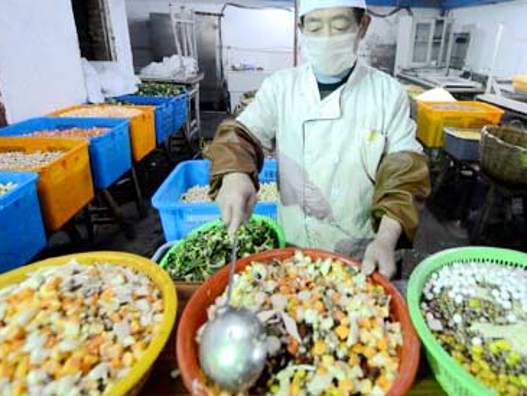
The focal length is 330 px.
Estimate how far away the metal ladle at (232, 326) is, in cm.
80.2
